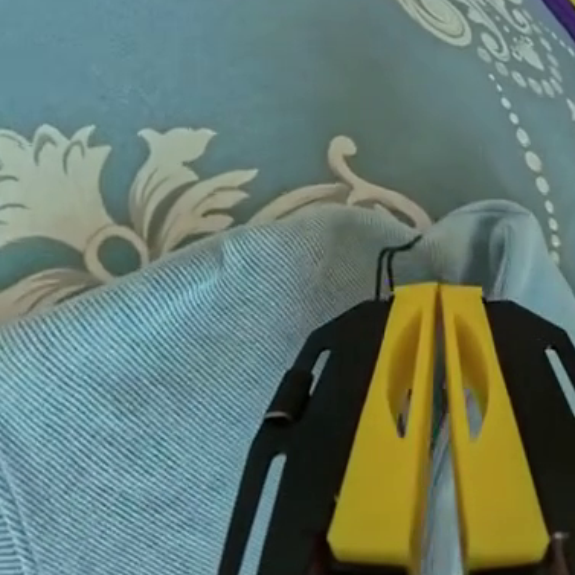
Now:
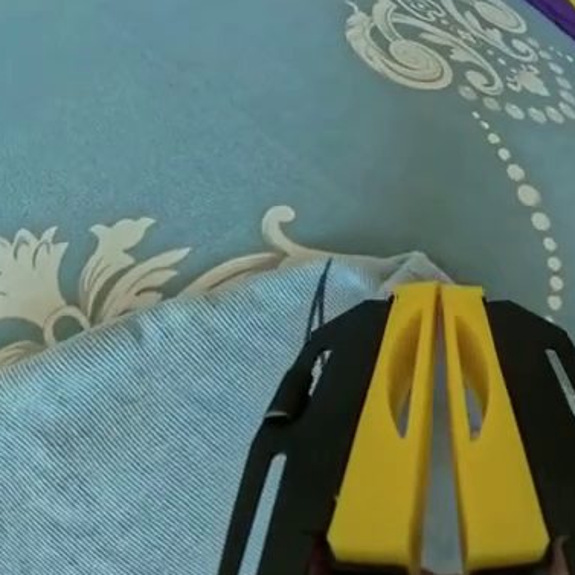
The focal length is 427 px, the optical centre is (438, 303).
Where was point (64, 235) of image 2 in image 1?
[105, 137]
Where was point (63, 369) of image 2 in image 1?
[135, 308]
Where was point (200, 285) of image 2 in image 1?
[273, 212]
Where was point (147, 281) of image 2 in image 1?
[213, 202]
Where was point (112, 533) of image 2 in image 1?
[199, 499]
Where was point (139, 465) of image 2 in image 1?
[229, 413]
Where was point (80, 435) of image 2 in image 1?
[154, 385]
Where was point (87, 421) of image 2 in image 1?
[163, 369]
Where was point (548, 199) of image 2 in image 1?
[546, 166]
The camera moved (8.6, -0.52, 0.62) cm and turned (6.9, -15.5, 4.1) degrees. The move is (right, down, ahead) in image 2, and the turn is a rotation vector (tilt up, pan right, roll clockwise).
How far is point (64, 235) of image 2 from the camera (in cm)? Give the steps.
Match in image 1: (105, 137)
Lens distortion: too large to triangulate
Estimated depth ≈ 15.5 cm
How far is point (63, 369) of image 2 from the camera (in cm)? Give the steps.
Match in image 1: (135, 308)
Lens distortion: too large to triangulate
Estimated depth ≈ 13.1 cm
